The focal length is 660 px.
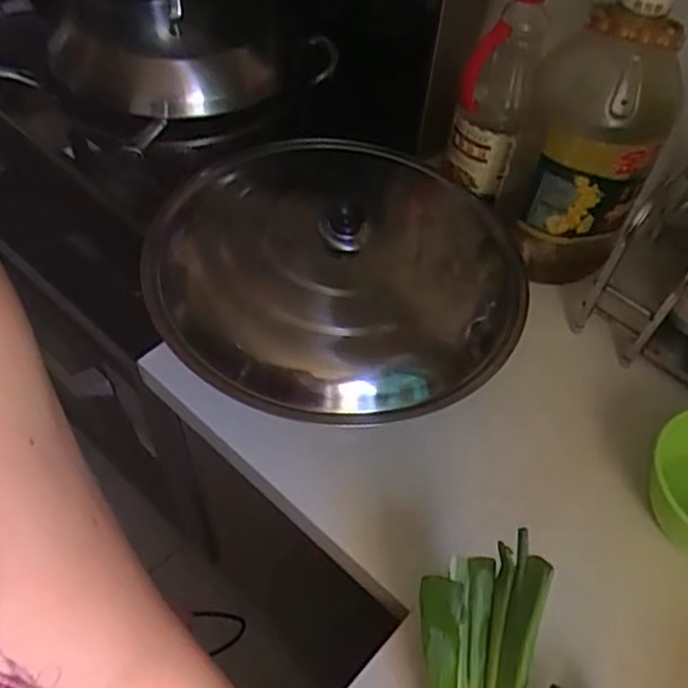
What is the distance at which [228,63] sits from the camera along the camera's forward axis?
2.894ft

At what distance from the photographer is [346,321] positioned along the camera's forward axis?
0.632m

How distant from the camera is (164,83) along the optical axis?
2.481 ft

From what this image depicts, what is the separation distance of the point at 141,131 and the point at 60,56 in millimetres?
158

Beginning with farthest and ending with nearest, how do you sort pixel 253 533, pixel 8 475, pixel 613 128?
pixel 253 533
pixel 613 128
pixel 8 475

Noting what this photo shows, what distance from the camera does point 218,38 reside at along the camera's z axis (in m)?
0.869

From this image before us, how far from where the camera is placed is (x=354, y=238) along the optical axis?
67.4 cm

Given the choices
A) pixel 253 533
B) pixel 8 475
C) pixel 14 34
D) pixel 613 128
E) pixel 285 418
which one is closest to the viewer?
pixel 8 475

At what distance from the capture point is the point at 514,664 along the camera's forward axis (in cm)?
45.8

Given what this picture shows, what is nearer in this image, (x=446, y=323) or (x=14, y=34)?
(x=446, y=323)

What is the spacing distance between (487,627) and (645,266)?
0.507 metres

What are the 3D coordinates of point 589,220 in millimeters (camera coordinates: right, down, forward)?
(275, -137, 749)

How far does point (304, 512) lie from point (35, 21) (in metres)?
0.914

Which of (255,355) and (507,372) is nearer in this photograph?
(255,355)

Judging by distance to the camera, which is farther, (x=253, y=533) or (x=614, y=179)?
(x=253, y=533)

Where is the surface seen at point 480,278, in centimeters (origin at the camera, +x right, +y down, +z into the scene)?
(15.9, -7.5, 77.5)

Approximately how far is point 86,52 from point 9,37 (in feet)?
1.292

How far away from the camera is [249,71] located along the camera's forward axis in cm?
87.6

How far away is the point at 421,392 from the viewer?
0.651 metres

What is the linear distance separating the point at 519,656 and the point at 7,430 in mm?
386

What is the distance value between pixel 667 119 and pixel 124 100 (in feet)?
1.956

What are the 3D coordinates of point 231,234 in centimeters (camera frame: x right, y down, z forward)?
(-12.6, -12.2, 74.9)

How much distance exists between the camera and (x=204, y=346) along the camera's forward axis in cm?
63.7
